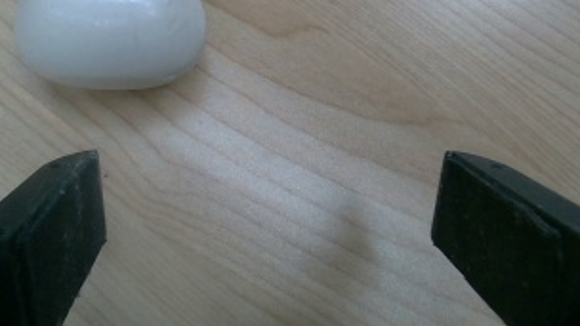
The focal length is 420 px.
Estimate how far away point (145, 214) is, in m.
0.119
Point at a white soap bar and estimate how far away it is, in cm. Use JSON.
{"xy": [111, 18], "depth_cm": 10.3}
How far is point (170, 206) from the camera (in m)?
0.120
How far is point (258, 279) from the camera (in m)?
0.117
